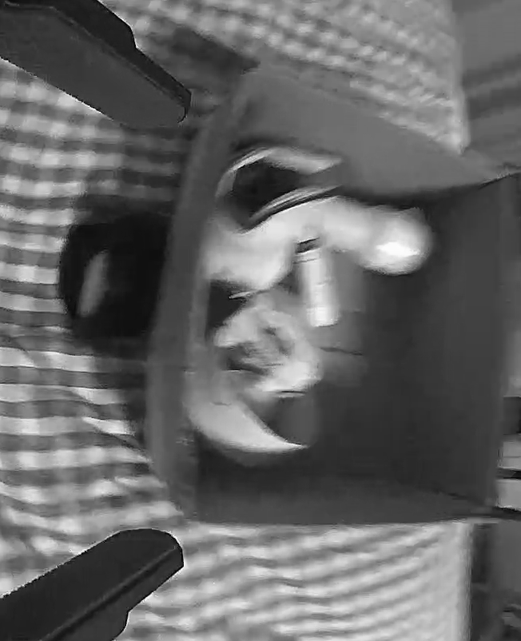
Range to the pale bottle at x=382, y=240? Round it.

Approximately 13 inches.

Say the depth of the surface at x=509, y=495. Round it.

Approximately 63 inches.

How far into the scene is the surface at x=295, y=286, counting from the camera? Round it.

Approximately 12 inches.

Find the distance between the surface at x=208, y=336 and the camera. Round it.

Approximately 10 inches.

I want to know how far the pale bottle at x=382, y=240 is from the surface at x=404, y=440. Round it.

Approximately 6 inches.

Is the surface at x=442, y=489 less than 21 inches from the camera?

Yes.

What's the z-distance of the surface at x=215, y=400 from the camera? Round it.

Approximately 9 inches.

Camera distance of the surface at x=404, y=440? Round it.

Approximately 13 inches.

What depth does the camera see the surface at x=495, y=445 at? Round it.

Approximately 10 inches.

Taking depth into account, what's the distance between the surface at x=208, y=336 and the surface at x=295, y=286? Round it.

Approximately 3 inches.

